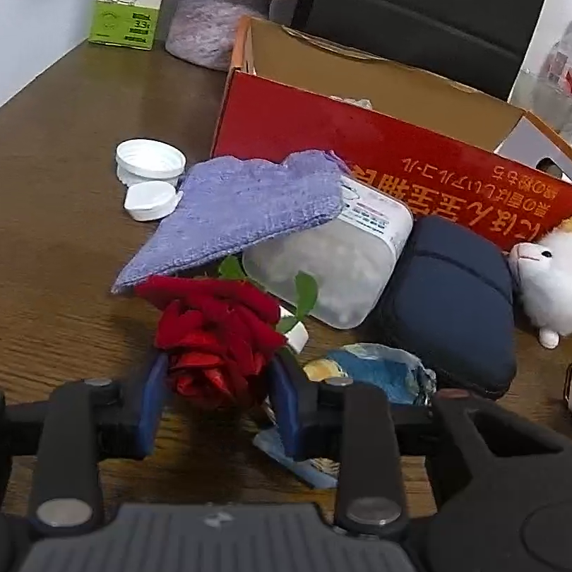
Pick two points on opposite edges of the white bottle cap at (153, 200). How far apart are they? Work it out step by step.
Actual size ≈ 2.9 cm
Edge pixels: (125, 200), (179, 200)
Apparent size = 179 - 125 = 54 px
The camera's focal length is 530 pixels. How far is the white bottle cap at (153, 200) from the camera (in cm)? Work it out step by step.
Distance from the camera = focal length × actual size / apparent size = 530 × 2.9 / 54 = 28.5 cm
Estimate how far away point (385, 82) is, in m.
0.51
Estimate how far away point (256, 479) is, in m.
0.16
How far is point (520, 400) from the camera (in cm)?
22.3
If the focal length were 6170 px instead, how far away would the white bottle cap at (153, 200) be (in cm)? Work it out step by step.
Distance from the camera = focal length × actual size / apparent size = 6170 × 2.9 / 54 = 331.4 cm
